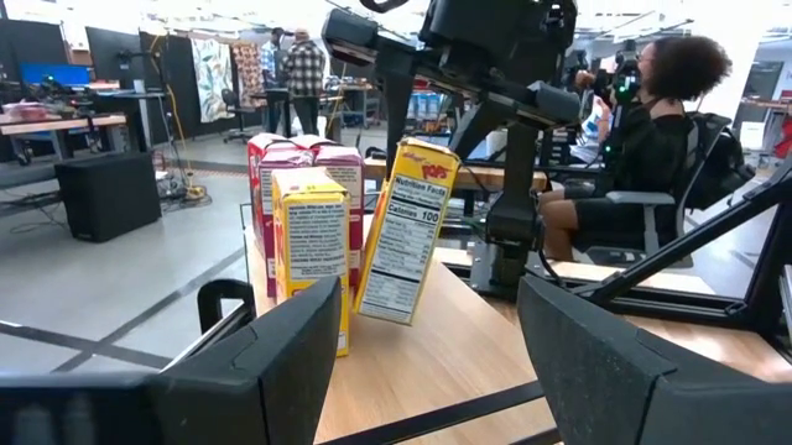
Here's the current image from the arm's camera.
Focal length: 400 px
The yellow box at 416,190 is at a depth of 27.2 cm.
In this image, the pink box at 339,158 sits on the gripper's left.
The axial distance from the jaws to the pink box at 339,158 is 24.6 cm.
